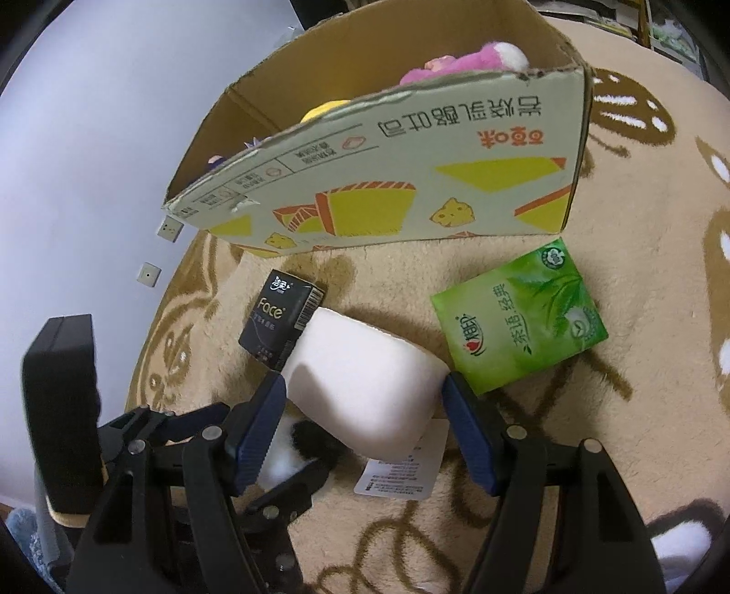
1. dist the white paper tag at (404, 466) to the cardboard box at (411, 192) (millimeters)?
132 mm
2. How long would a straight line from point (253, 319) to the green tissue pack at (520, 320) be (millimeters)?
175 mm
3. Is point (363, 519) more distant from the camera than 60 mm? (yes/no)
yes
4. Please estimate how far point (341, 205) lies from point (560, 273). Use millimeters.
115 mm
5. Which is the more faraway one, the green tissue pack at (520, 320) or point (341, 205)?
point (341, 205)
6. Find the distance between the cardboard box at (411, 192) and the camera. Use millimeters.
125 mm
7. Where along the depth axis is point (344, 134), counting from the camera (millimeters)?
89 mm
